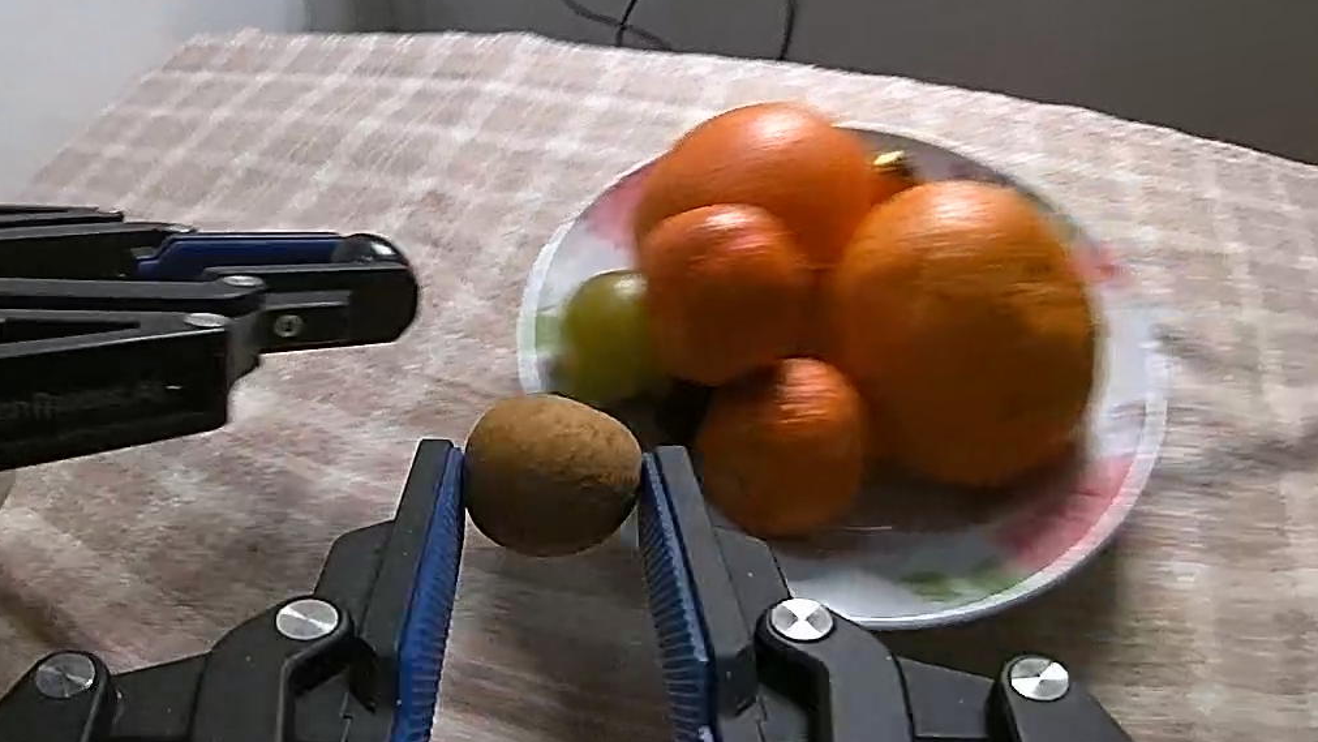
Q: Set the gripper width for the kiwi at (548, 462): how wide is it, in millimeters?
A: About 25 millimeters.
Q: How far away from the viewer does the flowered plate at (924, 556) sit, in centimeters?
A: 15.5 centimeters.
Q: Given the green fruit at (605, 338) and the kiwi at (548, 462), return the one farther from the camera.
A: That's the green fruit.
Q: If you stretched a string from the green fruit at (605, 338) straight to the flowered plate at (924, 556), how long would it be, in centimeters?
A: My estimate is 8.9 centimeters.
